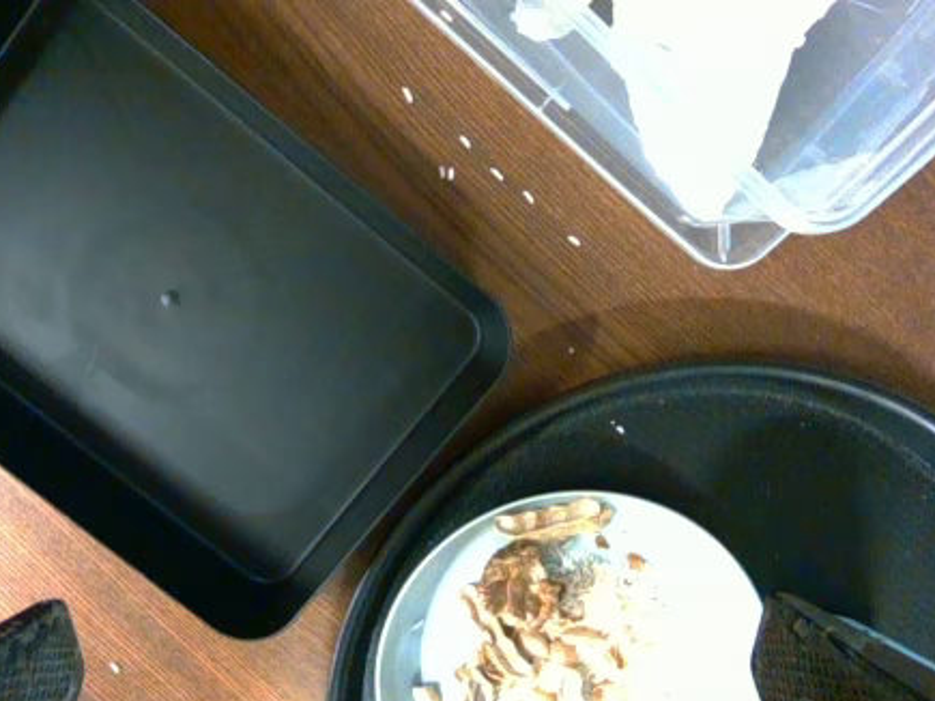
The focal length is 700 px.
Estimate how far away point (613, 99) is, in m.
0.309
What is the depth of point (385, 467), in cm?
33.6
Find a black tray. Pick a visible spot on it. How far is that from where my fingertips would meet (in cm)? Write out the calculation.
Where the fingertips would meet: at (415, 636), depth ≈ 9.5 cm
Black tray: at (65, 235), depth ≈ 32.3 cm
Ahead = object depth - fingertip depth = 32.3 - 9.5 = 22.8 cm
Right of the fingertips ≈ -16.5 cm
Down from the fingertips ≈ -10.5 cm
Distance = sqrt(ahead^2 + right^2 + down^2) = sqrt(22.8^2 + (-16.5)^2 + (-10.5)^2) = 30.0 cm
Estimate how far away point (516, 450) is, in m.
0.324
